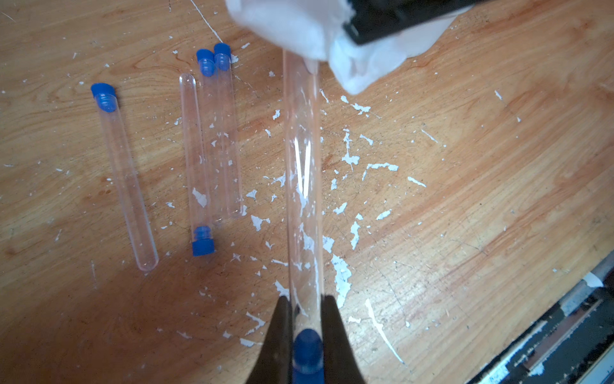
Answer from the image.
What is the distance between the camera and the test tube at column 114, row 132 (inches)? 7.7 inches
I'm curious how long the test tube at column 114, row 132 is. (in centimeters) 16.2 centimeters
